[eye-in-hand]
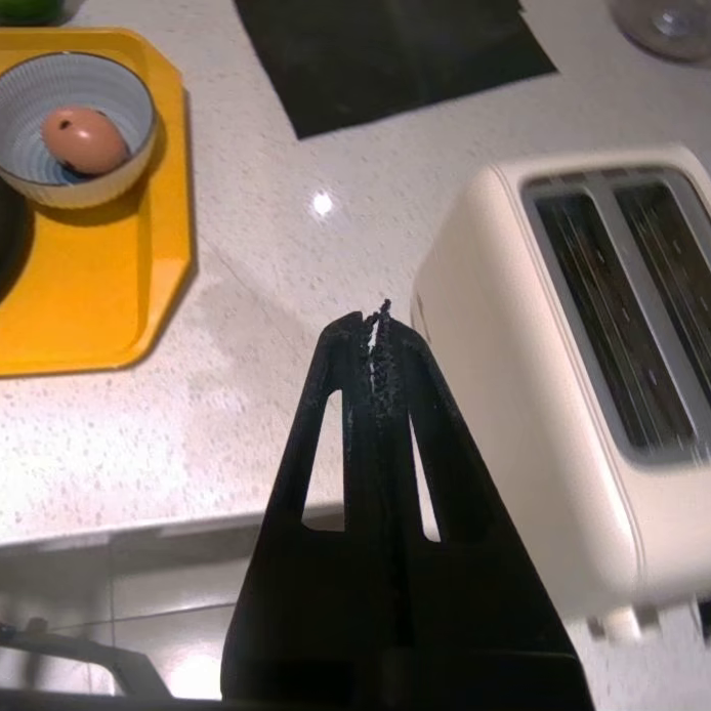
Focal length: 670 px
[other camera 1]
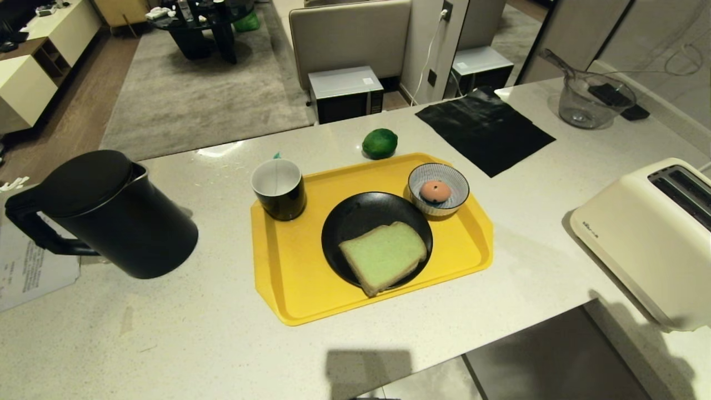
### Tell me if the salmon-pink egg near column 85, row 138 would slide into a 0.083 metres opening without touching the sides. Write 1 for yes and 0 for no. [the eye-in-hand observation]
1

